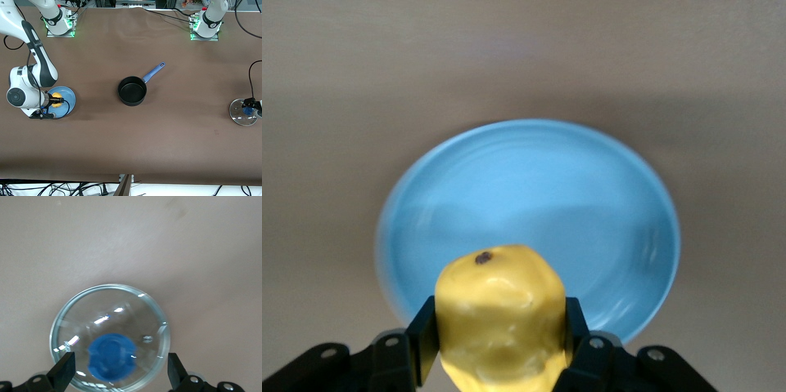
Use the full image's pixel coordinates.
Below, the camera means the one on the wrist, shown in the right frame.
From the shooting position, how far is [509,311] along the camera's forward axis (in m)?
0.124

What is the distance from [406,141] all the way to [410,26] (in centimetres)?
6.8

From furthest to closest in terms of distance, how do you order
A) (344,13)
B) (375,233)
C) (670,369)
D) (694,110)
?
(375,233) → (694,110) → (344,13) → (670,369)

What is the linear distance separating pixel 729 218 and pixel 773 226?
0.035 metres

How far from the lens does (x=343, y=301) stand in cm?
25.7

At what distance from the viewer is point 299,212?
22.6 centimetres

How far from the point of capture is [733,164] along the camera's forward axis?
0.214 metres

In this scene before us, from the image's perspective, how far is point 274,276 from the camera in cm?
24.8

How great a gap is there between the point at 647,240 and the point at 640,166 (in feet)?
0.181

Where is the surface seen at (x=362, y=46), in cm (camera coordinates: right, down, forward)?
(-9.7, -8.9, 18.6)

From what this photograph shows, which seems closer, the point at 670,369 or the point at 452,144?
the point at 670,369

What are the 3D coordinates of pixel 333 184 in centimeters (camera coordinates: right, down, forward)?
(-13.4, -0.9, 21.9)

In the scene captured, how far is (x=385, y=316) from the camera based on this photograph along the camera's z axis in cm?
26.2

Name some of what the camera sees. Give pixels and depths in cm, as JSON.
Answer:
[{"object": "potato", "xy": [500, 314], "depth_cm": 12.5}]

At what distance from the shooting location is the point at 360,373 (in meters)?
0.105

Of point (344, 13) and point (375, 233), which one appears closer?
point (344, 13)

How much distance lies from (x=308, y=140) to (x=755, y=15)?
285 mm

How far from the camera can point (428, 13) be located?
7.08 inches
